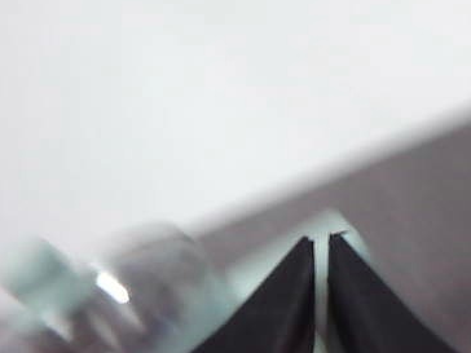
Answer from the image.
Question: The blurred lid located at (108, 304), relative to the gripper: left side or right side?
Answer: left

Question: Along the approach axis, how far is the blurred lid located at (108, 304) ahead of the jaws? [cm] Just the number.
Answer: 16.8

